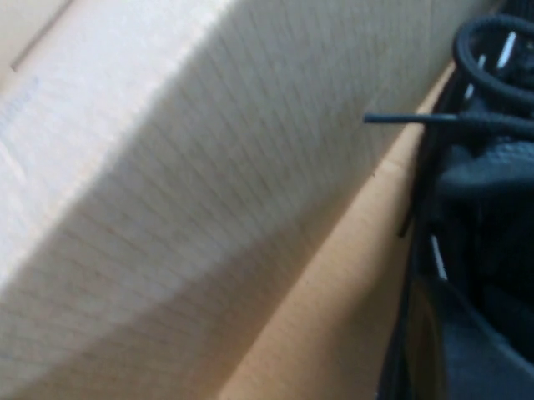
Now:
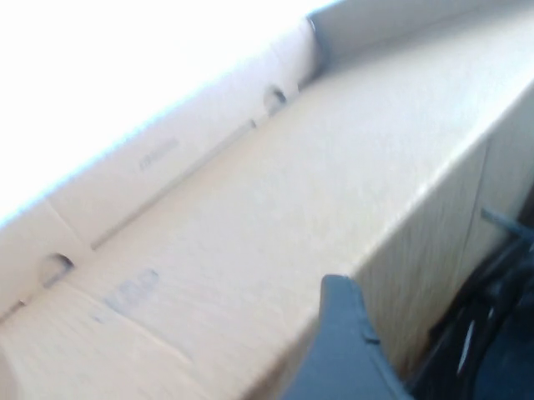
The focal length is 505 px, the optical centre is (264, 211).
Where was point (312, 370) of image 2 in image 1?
on the gripper
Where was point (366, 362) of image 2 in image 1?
on the gripper
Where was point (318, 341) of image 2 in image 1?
on the gripper
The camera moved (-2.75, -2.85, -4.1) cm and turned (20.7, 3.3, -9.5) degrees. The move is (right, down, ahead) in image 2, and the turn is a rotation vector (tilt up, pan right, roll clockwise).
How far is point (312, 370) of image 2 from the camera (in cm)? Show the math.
In image 1: it moves with the camera, so can't triangulate
Estimated depth ≈ 7.2 cm
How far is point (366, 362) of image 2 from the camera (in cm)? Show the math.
In image 1: it moves with the camera, so can't triangulate
Estimated depth ≈ 7.4 cm
